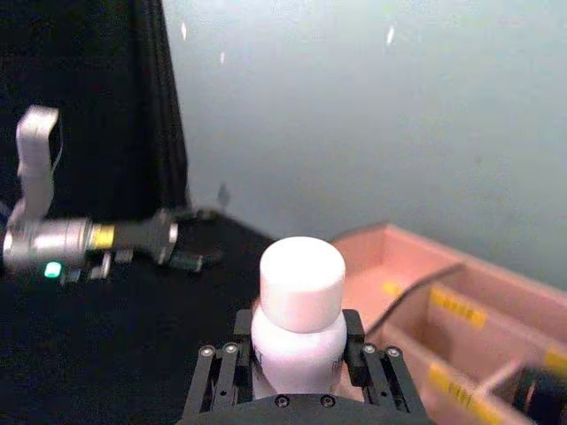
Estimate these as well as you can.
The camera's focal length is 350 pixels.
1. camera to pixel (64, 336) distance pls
approximately 45.3 cm
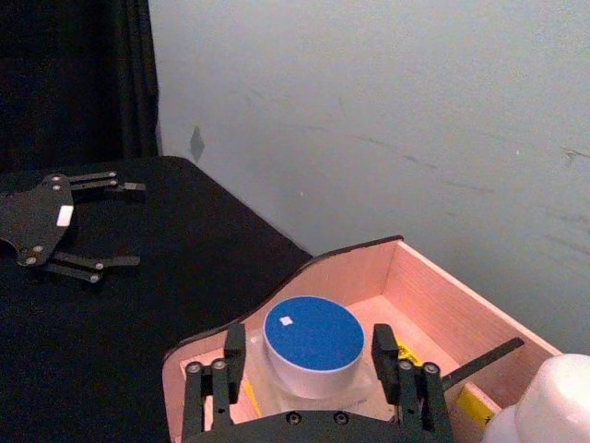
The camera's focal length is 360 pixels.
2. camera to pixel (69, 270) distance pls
approximately 25.0 cm
